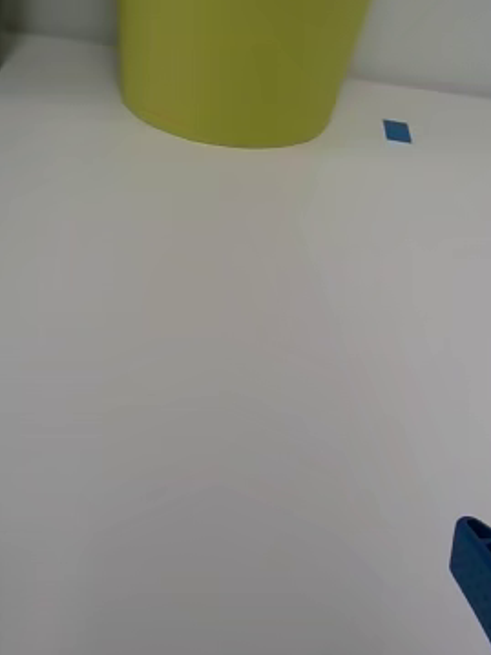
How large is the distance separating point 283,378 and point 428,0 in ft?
1.362

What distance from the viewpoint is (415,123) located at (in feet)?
1.842

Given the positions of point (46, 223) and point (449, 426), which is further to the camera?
point (46, 223)

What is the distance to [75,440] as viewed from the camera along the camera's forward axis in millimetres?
263

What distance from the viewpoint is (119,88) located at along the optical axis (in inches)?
21.04

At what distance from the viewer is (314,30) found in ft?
1.439

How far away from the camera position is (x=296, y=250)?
1.281 feet

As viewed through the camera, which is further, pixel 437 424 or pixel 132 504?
pixel 437 424

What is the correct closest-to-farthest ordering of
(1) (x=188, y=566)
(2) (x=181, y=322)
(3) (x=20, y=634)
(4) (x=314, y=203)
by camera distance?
1. (3) (x=20, y=634)
2. (1) (x=188, y=566)
3. (2) (x=181, y=322)
4. (4) (x=314, y=203)

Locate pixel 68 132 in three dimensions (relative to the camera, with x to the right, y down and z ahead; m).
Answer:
(-0.117, -0.128, 0.464)

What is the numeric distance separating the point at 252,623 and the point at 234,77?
1.099ft

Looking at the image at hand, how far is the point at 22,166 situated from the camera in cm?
41.8

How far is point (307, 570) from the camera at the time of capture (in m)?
0.237

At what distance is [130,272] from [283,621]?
0.621 feet

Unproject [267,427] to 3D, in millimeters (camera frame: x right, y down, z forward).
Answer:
(8, 40, 285)

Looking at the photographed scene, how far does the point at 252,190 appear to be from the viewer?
17.23 inches

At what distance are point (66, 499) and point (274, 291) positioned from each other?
0.520 ft

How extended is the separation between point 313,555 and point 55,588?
0.280 feet

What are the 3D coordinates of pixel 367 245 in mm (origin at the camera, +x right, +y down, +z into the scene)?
(67, -46, 407)

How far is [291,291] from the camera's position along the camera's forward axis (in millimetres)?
360

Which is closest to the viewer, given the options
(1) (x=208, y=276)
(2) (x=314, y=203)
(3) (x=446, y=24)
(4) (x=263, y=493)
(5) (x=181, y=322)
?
(4) (x=263, y=493)

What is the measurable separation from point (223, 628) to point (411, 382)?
14.7cm

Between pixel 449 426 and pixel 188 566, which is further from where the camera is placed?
pixel 449 426
